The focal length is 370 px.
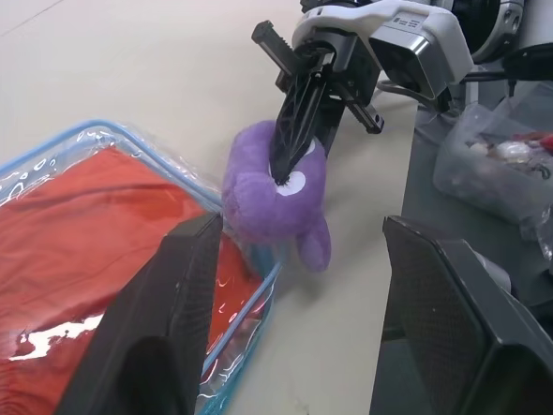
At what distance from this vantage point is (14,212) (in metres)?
0.235

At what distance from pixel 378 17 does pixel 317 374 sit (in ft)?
0.699

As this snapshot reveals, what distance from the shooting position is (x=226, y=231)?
25.2cm

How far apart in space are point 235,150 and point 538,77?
0.278 m

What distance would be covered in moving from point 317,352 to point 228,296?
0.217 ft

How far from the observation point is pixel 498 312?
6.2cm

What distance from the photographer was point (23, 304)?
7.89 inches

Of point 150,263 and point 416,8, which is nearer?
point 150,263

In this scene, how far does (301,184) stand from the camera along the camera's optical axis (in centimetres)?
21.2

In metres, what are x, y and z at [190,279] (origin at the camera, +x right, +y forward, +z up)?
(-0.016, 0.071, -0.014)

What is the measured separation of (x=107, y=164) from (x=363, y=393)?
0.233 meters

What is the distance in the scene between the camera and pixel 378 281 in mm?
264

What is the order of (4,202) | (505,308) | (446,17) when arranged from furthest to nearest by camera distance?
(4,202), (446,17), (505,308)

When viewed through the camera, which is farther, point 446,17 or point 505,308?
point 446,17

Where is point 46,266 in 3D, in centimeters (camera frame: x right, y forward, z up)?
(-13.5, 21.4, -3.5)

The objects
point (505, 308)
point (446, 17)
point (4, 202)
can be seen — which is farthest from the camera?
point (4, 202)

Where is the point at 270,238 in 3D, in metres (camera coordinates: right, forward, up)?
(-0.003, 0.215, -0.018)

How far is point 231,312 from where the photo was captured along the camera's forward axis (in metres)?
0.229

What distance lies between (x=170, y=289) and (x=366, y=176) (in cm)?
27.3

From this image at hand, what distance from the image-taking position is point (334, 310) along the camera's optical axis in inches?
9.73

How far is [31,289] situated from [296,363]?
160 mm

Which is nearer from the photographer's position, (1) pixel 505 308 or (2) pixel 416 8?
(1) pixel 505 308

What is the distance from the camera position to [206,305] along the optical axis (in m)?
0.083
